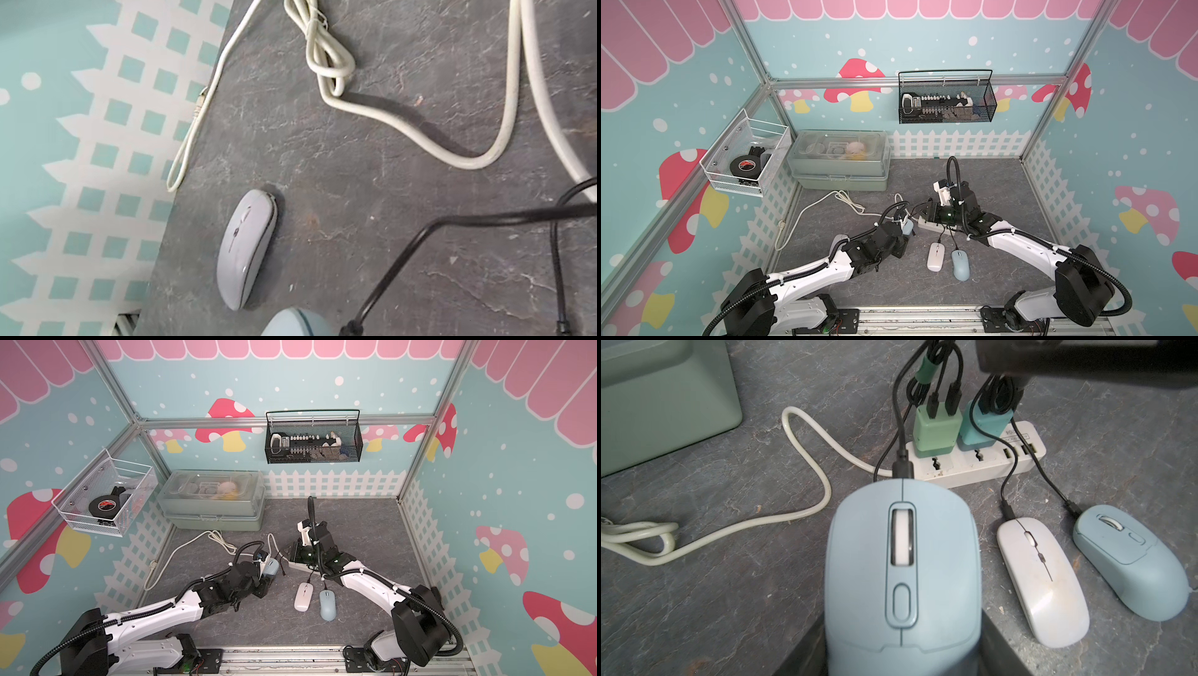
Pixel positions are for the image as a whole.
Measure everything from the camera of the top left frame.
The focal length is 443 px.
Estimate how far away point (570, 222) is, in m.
0.238
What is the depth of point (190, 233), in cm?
56.3
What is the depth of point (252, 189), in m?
0.450
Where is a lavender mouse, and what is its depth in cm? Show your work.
Pixel: (248, 243)
Endpoints: (223, 300), (266, 191)
Apparent size = √((266 − 223)² + (300 − 191)²) = 117 px
Physical size ≈ 11.2 cm
Distance from the camera = focal length × physical size / apparent size = 443 × 11.2 / 117 = 42.4 cm
